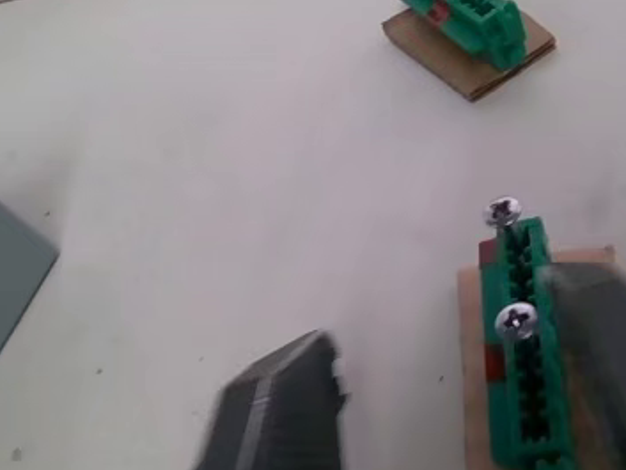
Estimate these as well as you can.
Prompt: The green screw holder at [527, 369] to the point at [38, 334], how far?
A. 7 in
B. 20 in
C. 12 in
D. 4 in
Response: D. 4 in

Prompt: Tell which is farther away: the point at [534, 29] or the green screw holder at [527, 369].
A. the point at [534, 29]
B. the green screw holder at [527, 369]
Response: A. the point at [534, 29]

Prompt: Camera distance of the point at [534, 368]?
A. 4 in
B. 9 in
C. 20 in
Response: A. 4 in

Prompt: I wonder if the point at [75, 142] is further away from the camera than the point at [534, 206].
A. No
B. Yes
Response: B. Yes

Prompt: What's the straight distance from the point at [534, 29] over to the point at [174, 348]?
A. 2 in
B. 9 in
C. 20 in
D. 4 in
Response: D. 4 in

